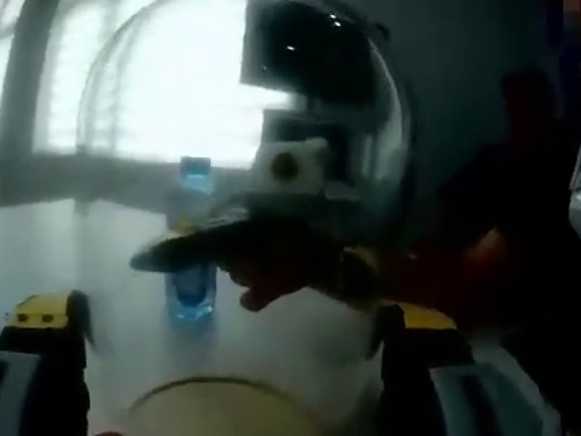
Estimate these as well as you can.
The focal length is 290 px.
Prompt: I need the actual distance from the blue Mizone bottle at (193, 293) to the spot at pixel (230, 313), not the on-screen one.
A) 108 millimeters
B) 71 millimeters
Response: B

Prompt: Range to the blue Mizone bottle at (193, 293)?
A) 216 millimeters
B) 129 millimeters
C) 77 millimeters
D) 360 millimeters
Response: D

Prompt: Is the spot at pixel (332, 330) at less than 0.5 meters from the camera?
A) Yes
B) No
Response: A

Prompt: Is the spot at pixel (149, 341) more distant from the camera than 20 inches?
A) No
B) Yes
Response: A

